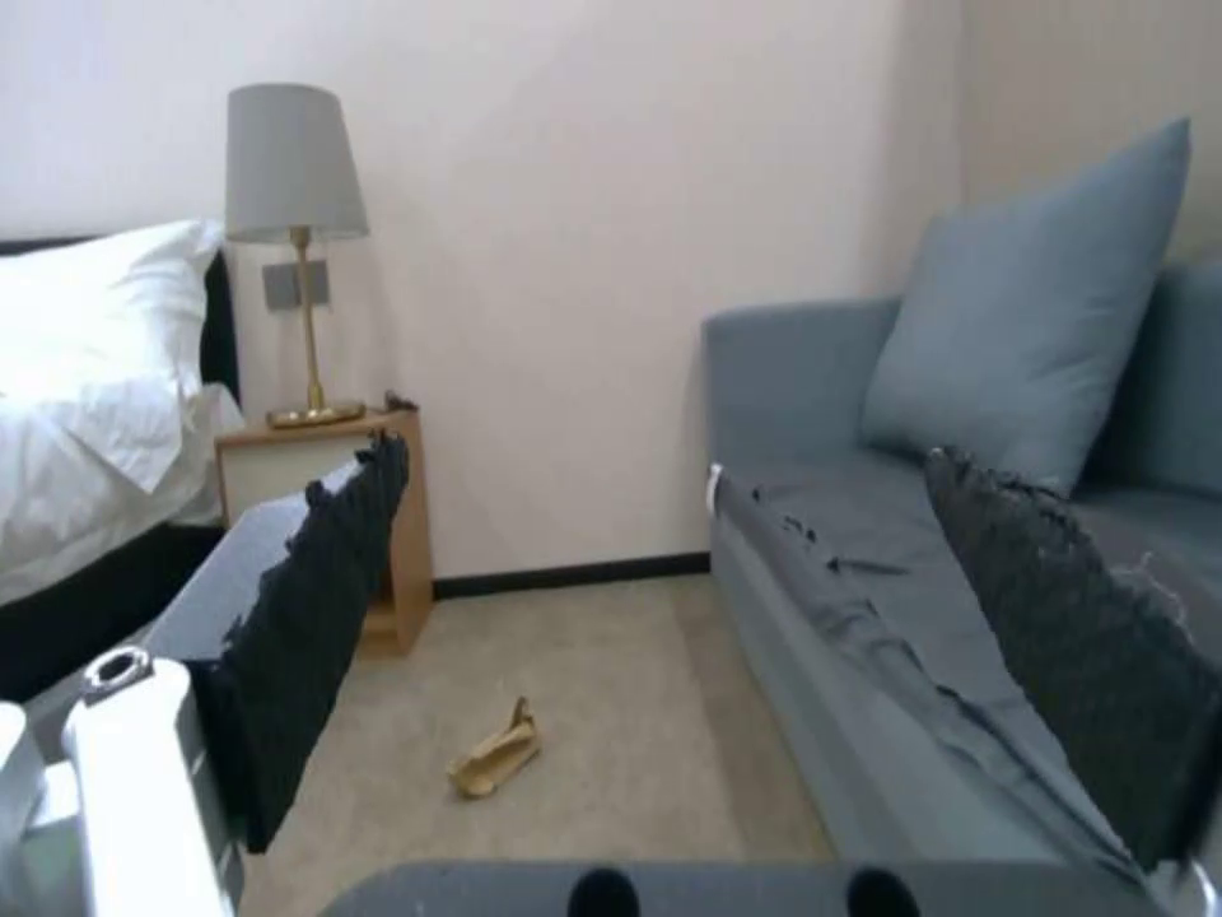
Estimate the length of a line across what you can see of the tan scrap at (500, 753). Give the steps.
True size ≈ 7.5 cm
Opposite edges: (485, 739), (518, 771)
Size in pixels = √((518 − 485)² + (771 − 739)²) = 46 px
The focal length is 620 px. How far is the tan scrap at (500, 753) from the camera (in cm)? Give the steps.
Distance from the camera = focal length × true size / size in pixels = 620 × 7.5 / 46 = 101.1 cm
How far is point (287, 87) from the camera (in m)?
1.380
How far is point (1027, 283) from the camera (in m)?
1.111
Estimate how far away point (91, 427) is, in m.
1.107
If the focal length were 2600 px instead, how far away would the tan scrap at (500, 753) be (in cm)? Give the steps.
Distance from the camera = focal length × true size / size in pixels = 2600 × 7.5 / 46 = 423.9 cm
